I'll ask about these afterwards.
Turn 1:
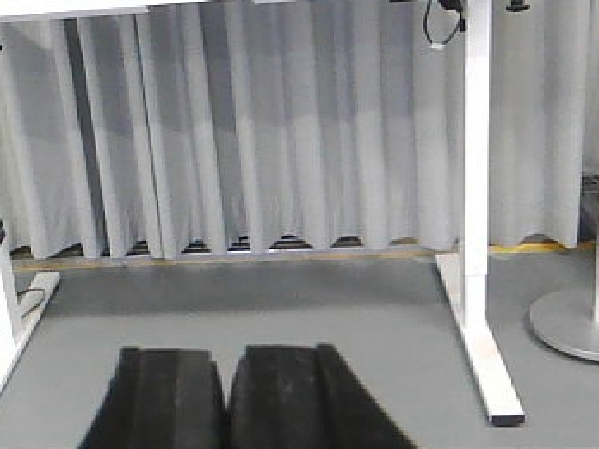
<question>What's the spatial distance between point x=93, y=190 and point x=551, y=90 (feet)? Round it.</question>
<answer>approx. 4 ft</answer>
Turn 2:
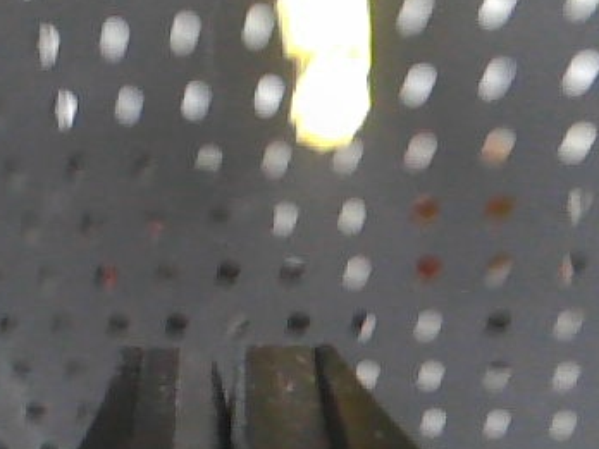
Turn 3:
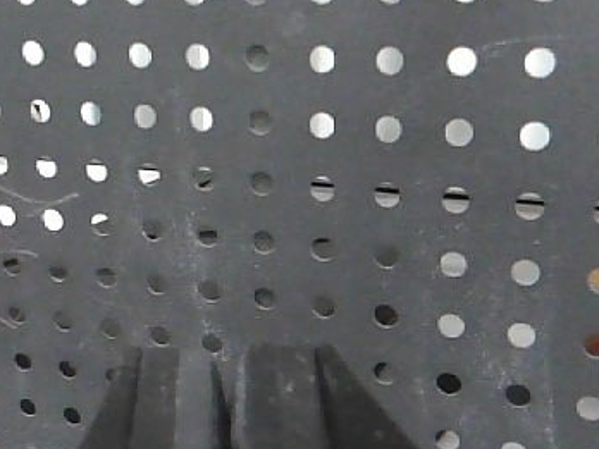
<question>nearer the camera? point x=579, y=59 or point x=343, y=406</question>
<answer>point x=343, y=406</answer>
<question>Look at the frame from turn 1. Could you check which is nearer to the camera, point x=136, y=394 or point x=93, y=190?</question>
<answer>point x=136, y=394</answer>
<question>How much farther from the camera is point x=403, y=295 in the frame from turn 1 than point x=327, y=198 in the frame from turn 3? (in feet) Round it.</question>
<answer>6 ft</answer>
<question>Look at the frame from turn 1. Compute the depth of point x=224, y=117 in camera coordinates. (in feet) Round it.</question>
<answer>approx. 7 ft</answer>
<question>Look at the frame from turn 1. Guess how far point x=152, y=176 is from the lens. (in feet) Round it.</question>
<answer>approx. 7 ft</answer>
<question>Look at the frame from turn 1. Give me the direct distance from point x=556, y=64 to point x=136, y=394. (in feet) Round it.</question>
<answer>approx. 7 ft</answer>
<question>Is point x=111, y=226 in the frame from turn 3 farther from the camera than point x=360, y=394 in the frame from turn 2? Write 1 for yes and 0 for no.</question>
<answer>1</answer>
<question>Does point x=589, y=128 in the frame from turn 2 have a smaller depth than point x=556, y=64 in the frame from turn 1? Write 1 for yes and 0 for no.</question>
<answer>1</answer>
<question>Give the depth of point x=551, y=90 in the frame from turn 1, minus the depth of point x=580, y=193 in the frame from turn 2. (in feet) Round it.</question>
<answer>6 ft</answer>
